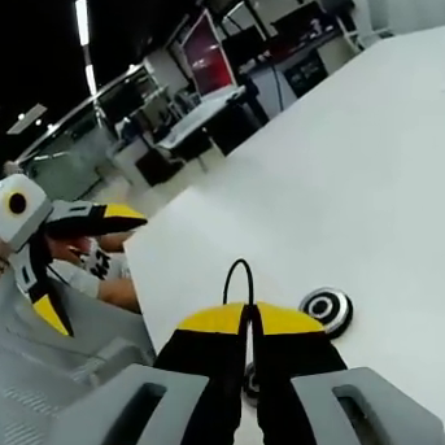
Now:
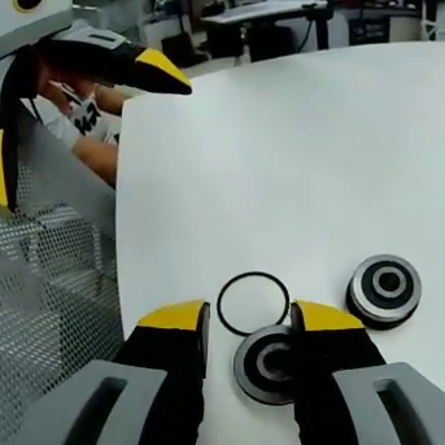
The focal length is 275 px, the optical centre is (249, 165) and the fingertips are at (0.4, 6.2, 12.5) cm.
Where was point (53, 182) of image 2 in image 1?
[95, 324]
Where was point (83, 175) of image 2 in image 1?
[114, 313]
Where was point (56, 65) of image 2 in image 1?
[57, 236]
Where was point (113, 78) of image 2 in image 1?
[97, 232]
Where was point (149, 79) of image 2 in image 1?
[122, 225]
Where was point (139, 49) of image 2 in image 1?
[103, 208]
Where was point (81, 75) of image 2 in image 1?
[77, 237]
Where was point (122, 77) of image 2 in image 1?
[103, 229]
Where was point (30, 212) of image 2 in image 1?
[90, 351]
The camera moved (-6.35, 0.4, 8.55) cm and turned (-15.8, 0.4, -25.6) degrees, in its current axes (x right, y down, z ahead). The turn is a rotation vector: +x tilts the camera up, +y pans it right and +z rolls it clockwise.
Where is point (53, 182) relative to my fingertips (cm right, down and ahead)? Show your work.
In image 1: (95, 324)
Lens distortion: too large to triangulate
Depth by eye ~ 19.3 cm
Right of the camera ~ -16.9 cm
Down from the camera ~ 1.4 cm
Offset = (right, down, depth) - fingertips = (-16.9, 1.4, 19.3) - (0.4, 6.2, 12.5) = (-17.3, -4.8, 6.8) cm
Between the fingers? no
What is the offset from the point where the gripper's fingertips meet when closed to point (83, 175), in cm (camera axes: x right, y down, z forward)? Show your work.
In image 1: (114, 313)
Lens distortion: too large to triangulate
Depth by eye ~ 23.6 cm
Right of the camera ~ -16.4 cm
Down from the camera ~ 1.0 cm
Offset = (right, down, depth) - fingertips = (-16.4, 1.0, 23.6) - (0.4, 6.2, 12.5) = (-16.8, -5.2, 11.1) cm
Between the fingers? no
